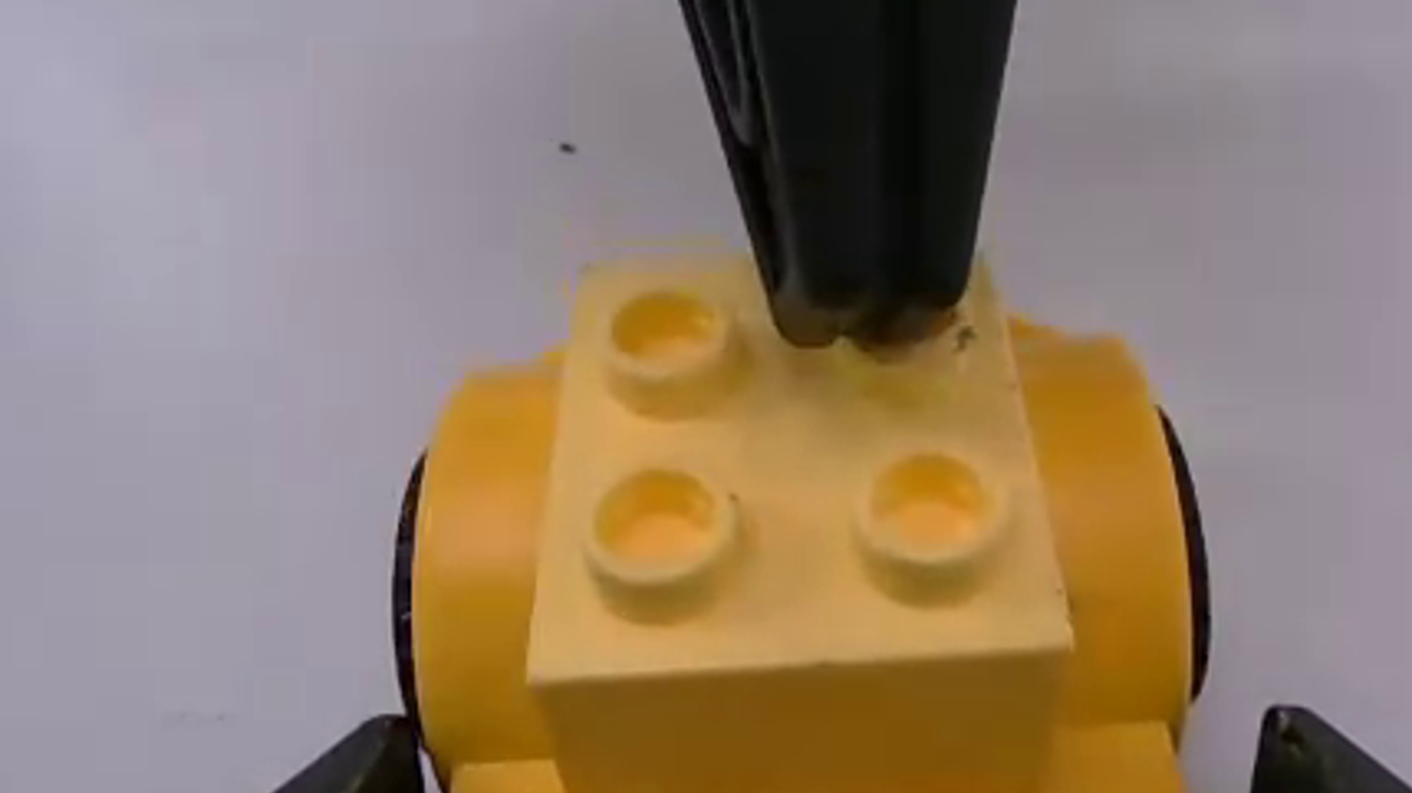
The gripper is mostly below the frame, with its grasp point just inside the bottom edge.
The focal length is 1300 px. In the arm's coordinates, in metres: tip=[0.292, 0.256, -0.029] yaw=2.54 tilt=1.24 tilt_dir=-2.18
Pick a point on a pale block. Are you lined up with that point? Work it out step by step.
Pale block: pixel (804, 626)
Spot straight below the gripper: (846, 787)
Gap right in the picture ≈ -0.002 m
Gap up in the picture ≈ -0.004 m
Picture right, in the arm's axes = (cos(yaw), sin(yaw)) = (cos(2.54), sin(2.54)) = (-0.824, 0.566)
Picture up, in the arm's axes = (-sin(yaw), cos(yaw)) = (-0.566, -0.824)
Move = gap right × picture right + gap up × picture up = -0.002 × (-0.824, 0.566) + (-0.004) × (-0.566, -0.824) = (0.004, 0.002) m
Goal = tip + move = (0.292, 0.256) + (0.004, 0.002) = (0.296, 0.258) m
Distance to move = √(0.004² + 0.002²) = 0.004 m
Lined up (within 0.02 m)? 0.004 < 0.02, so yes
